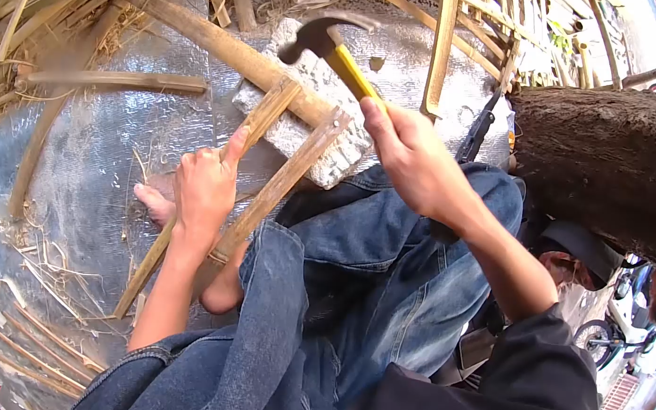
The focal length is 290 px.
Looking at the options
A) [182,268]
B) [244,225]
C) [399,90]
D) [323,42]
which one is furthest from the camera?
[399,90]

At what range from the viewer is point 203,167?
309mm

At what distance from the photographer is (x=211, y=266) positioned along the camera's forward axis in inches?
14.28

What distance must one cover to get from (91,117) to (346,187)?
45.5 cm

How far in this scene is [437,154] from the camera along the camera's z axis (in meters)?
0.23

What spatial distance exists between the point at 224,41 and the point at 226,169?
0.17 m

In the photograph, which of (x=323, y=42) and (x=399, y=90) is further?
(x=399, y=90)

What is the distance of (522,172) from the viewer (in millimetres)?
508

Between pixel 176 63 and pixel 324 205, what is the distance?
0.34 metres

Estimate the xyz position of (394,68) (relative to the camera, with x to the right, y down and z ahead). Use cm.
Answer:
(11.9, -23.1, 44.8)

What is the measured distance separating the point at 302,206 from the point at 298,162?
0.308 feet

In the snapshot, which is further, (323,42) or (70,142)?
(70,142)

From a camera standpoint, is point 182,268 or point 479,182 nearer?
point 182,268

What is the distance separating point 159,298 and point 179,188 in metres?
0.14

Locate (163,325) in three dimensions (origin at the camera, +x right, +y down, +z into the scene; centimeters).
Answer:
(-19.4, 14.9, 28.7)

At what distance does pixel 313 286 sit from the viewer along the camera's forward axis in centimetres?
44.1

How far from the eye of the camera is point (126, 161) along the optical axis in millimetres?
384

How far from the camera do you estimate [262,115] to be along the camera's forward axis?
33.8cm

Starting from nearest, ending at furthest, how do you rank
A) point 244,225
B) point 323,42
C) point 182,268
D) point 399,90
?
point 323,42
point 182,268
point 244,225
point 399,90

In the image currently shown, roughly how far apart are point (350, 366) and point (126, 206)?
1.403ft

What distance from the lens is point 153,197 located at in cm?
37.3

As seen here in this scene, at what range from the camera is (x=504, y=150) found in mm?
498

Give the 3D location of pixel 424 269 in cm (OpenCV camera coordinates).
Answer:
(14.1, 9.3, 39.6)
